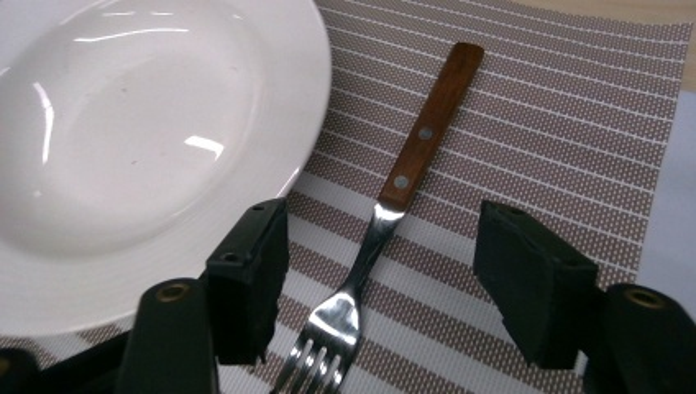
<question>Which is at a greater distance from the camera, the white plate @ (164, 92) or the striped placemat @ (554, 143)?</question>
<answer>the white plate</answer>
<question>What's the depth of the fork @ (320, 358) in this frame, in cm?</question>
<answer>around 14.7 cm</answer>
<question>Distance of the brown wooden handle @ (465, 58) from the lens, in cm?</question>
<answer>around 18.2 cm</answer>
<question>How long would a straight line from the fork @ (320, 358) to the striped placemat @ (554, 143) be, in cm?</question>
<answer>around 14.4 cm</answer>
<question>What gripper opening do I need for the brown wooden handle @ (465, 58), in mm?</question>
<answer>around 14 mm</answer>
